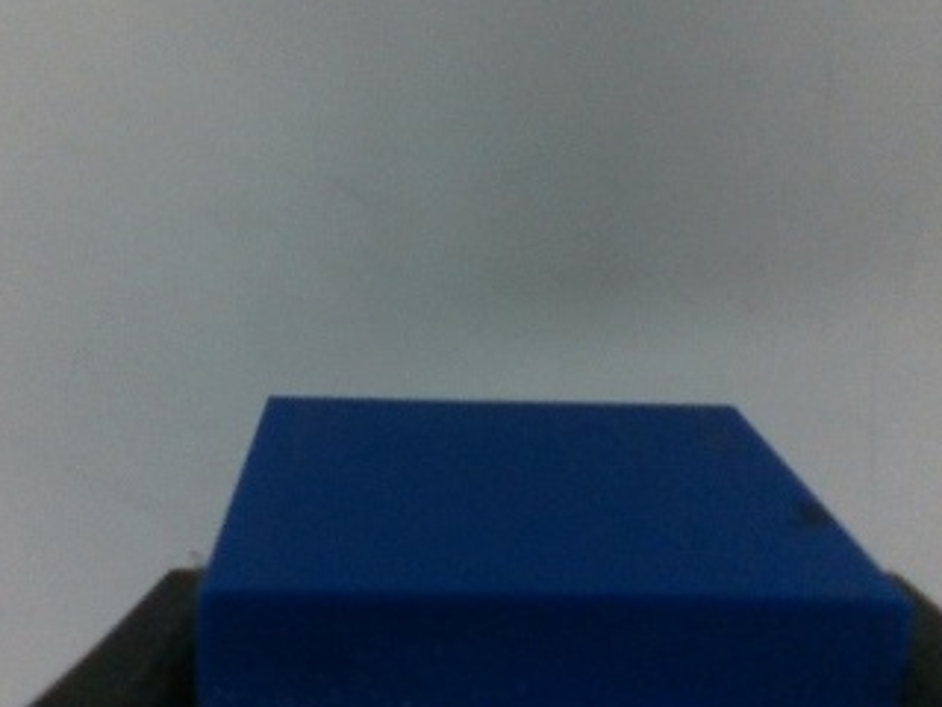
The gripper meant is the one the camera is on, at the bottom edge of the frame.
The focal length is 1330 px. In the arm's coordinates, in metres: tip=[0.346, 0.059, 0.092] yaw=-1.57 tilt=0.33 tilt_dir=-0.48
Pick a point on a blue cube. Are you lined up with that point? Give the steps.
Blue cube: pixel (540, 602)
Spot straight below the gripper: (507, 701)
Offset right in the picture ≈ 0.001 m
Offset up in the picture ≈ 0.012 m
Picture right, in the arm's axes = (cos(yaw), sin(yaw)) = (cos(-1.57), sin(-1.57)) = (0.001, -1.000)
Picture up, in the arm's axes = (-sin(yaw), cos(yaw)) = (1.000, 0.001)
Move = offset right · picture right + offset up · picture up = 0.001 · (0.001, -1.000) + 0.012 · (1.000, 0.001) = (0.012, -0.001) m
Target = tip + move = (0.346, 0.059) + (0.012, -0.001) = (0.358, 0.058) m
Length of the move = √(0.012² + (-0.001)²) = 0.012 m
Lined up (within 0.02 m)? 0.012 < 0.02, so yes
